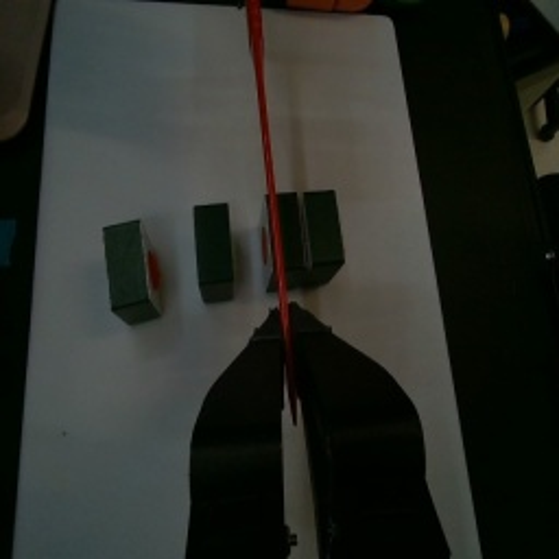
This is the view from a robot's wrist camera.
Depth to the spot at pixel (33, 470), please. Estimated at 174 millimeters.
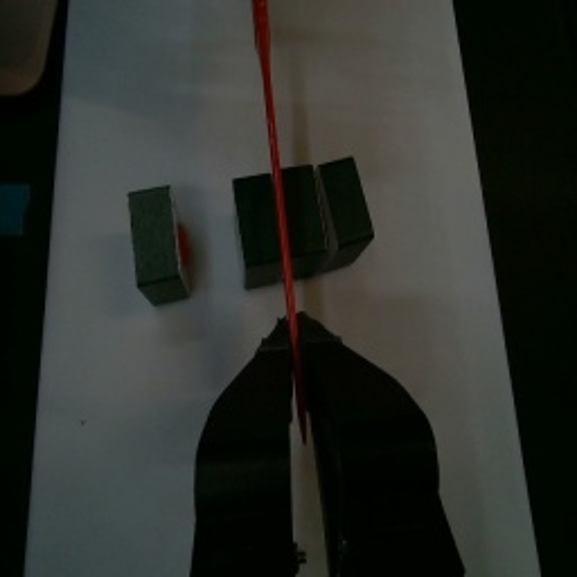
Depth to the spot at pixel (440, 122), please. Estimated at 217 millimeters.
